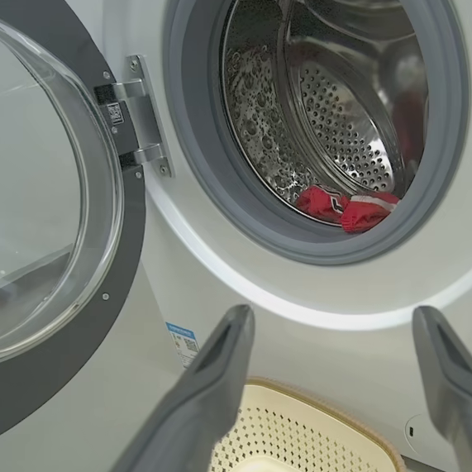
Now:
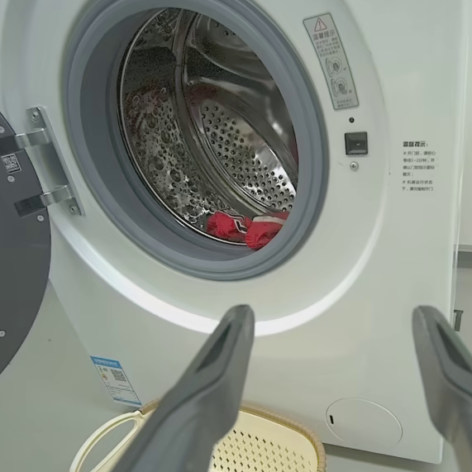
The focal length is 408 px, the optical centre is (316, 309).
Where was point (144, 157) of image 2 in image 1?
[238, 120]
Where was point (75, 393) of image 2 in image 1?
[146, 356]
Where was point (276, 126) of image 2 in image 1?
[381, 94]
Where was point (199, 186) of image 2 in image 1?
[289, 156]
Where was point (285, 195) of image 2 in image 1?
[379, 173]
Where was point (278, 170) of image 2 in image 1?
[375, 144]
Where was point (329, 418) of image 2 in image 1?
[409, 430]
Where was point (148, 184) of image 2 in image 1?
[242, 150]
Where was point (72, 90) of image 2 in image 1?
[175, 38]
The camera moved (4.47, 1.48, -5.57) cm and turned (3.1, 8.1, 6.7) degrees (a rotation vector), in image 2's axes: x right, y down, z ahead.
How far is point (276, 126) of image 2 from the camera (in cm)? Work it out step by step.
In image 1: (381, 94)
Lens distortion: small
Without the rotation = (381, 94) rotated by (-3.1, -8.1, -6.7) degrees = (299, 120)
Disparity in x = 299 - 276 = 23 px
Pixels from centre = 299 - 316 = -17 px
Depth = (focal length · move right - pixels from centre · move ahead) / disparity = (408 · 4.47 - (-17) · (-5.57)) / 23 = (1823.76 - 94.69) / 23 = 1729.07 / 23 = 75.2 cm
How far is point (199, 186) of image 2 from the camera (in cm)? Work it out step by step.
In image 1: (289, 156)
Lens distortion: small
Without the rotation = (289, 156) rotated by (-3.1, -8.1, -6.7) degrees = (215, 185)
Disparity in x = 215 - 199 = 16 px
Pixels from centre = 215 - 316 = -101 px
Depth = (focal length · move right - pixels from centre · move ahead) / disparity = (408 · 4.47 - (-101) · (-5.57)) / 16 = (1823.76 - 562.57) / 16 = 1261.19 / 16 = 78.8 cm
